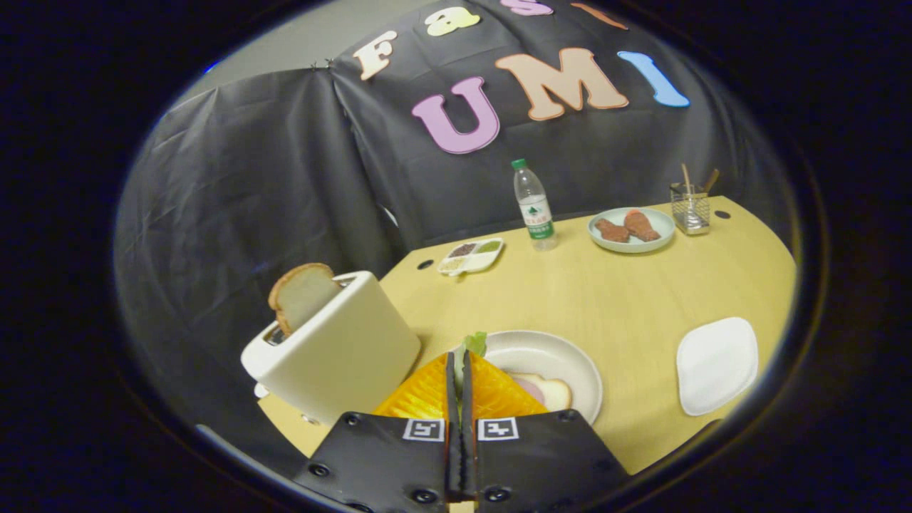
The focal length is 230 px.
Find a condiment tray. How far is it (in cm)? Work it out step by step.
Location: (470, 257)
Edge pixels: (440, 264), (501, 251)
Size in pixels = √((501 − 440)² + (264 − 251)²) = 62 px
Physical size ≈ 17.4 cm
Distance from the camera = focal length × physical size / size in pixels = 230 × 17.4 / 62 = 64.5 cm
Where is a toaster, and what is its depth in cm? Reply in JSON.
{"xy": [343, 350], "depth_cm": 21.5}
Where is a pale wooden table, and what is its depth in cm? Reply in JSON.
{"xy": [641, 299], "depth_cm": 27.3}
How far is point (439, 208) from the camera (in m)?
0.987
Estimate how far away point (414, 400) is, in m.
0.090
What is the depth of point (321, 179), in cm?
77.3
